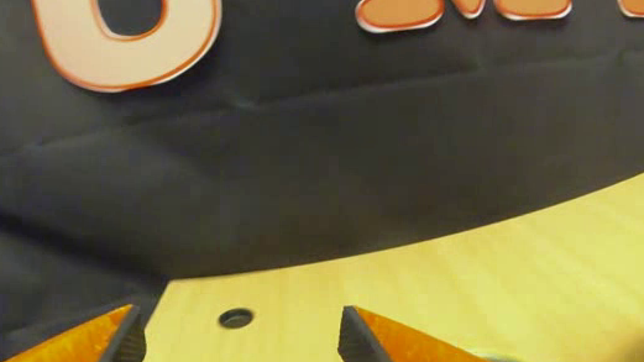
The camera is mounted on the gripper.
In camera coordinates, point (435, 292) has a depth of 566 millimetres.
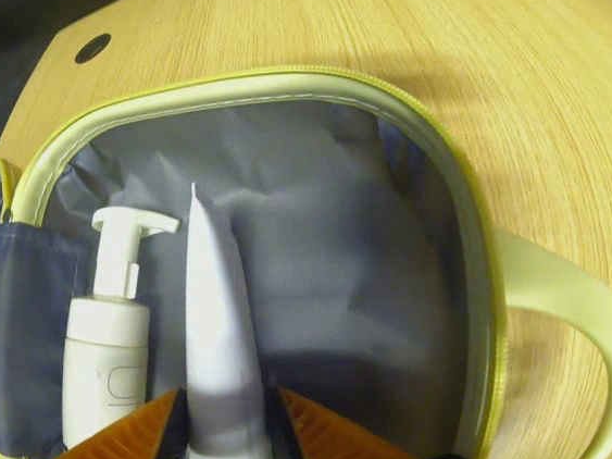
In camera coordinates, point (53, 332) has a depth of 136 millimetres.
